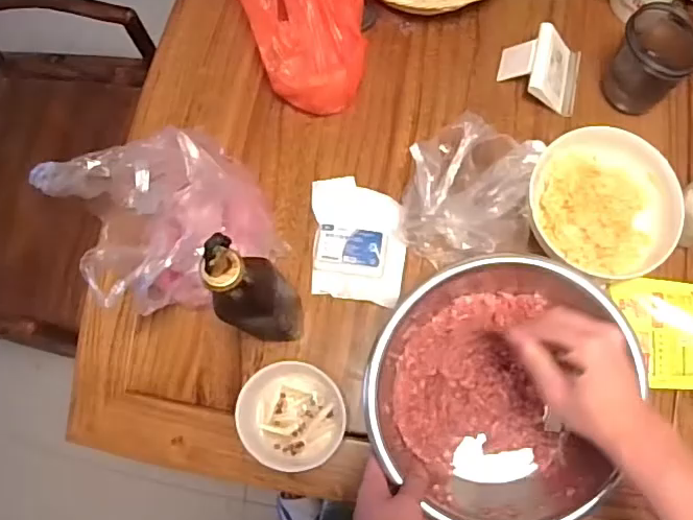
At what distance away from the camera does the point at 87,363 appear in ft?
2.351

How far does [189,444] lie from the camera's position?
0.700 meters

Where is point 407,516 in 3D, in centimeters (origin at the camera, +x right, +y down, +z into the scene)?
(4.6, 21.4, 50.5)

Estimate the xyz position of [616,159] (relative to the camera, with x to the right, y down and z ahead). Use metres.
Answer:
(0.314, -0.120, 0.700)

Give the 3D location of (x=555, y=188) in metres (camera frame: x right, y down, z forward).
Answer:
(0.229, -0.080, 0.677)

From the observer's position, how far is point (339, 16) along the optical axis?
0.712m

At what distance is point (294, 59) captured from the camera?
0.706 metres

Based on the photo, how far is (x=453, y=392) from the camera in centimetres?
65.6

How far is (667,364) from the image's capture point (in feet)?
2.170

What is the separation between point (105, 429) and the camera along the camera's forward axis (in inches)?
27.89

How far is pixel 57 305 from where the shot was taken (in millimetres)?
1097

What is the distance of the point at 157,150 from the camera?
0.575 m
